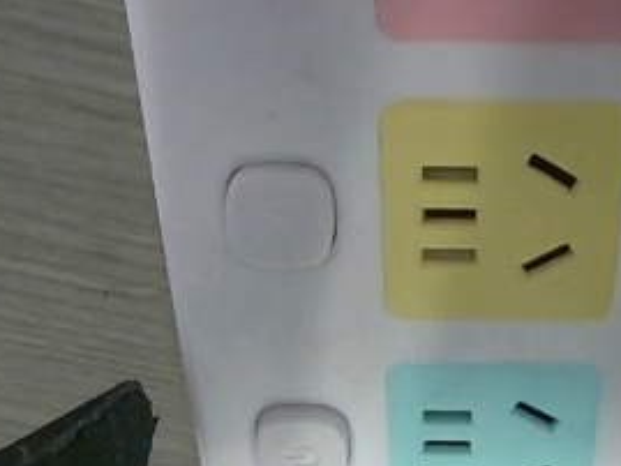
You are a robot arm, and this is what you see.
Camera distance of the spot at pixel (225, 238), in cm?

~13.4 cm

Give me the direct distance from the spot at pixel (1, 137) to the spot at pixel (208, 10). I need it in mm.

~65 mm

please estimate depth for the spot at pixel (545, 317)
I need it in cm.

~13.1 cm

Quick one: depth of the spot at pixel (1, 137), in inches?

~6.6 in

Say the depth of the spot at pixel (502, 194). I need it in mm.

~123 mm

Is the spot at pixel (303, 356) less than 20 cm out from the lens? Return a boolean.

true

